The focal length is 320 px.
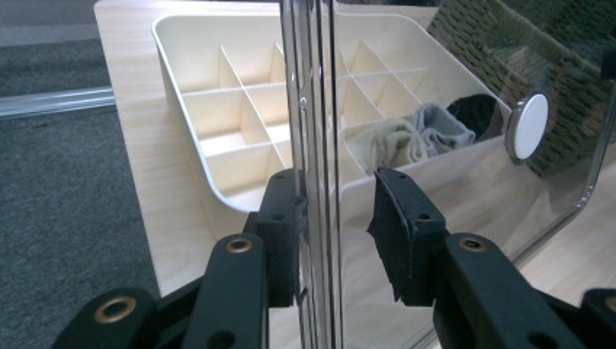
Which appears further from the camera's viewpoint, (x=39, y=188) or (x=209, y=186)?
(x=39, y=188)

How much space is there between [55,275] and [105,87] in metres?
0.67

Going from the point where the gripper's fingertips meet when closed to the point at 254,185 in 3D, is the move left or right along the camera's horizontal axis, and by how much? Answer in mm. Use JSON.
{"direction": "left", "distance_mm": 54}

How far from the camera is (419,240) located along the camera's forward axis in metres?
0.07

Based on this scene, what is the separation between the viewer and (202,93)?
25.0cm

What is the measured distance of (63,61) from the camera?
1.15 m

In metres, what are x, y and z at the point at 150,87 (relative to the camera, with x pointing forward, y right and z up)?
(0.308, -0.154, 0.084)

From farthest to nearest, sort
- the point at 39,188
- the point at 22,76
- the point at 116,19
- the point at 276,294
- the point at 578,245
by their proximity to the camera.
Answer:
the point at 22,76 > the point at 39,188 > the point at 116,19 > the point at 578,245 > the point at 276,294

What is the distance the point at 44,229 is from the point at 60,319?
0.24 m

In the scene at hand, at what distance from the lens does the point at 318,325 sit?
3.53 inches

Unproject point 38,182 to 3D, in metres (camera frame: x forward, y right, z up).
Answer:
(0.864, -0.744, -0.024)

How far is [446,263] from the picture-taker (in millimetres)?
66

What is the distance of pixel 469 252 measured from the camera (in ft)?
0.21

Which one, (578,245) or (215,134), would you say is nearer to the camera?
(215,134)

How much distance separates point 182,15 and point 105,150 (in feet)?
2.93

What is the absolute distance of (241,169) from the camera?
0.791ft

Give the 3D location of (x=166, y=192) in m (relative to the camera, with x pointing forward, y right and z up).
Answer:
(0.244, -0.110, -0.015)

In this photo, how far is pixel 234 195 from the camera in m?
0.25

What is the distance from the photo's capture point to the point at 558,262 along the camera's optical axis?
0.30 m

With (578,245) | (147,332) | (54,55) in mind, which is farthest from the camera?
(54,55)

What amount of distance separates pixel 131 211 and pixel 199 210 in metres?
0.77

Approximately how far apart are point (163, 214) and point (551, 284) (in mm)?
342

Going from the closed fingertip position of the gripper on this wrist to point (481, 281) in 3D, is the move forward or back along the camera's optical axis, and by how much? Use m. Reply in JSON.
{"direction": "back", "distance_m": 0.056}

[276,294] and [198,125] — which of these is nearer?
[276,294]

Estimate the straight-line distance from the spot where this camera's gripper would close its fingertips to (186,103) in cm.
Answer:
18.5

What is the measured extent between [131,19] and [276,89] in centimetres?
22.4

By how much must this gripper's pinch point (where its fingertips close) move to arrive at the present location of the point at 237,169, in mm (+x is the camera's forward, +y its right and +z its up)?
(126, -63, 10)
